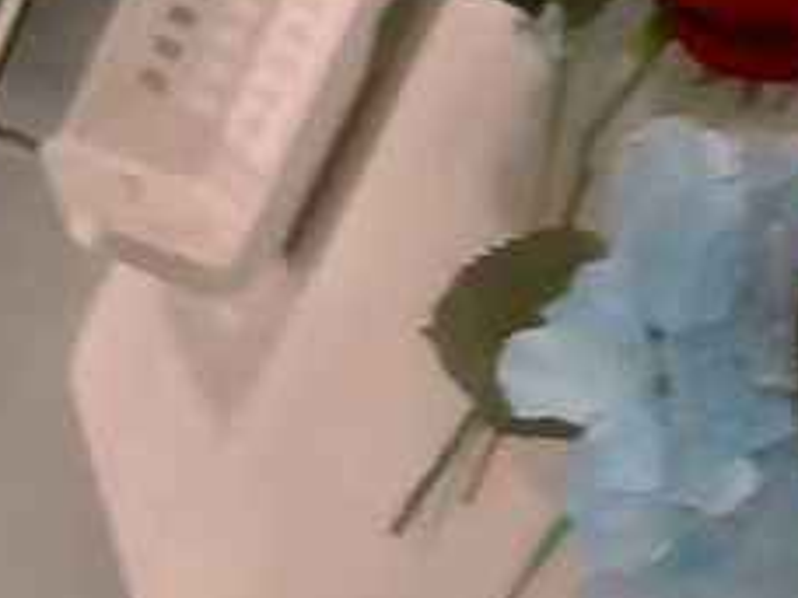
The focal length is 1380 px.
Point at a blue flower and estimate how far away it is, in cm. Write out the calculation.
Position in the image: (698, 508)
Opposite edges: (516, 410), (796, 407)
Size in the image = sqrt((796 - 516)^2 + (410 - 407)^2) = 280 px
True size ≈ 6.8 cm
Distance = focal length * true size / size in the image = 1380 * 6.8 / 280 = 33.5 cm
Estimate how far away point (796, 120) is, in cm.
44.9
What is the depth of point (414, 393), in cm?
61.2
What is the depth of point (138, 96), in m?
0.983
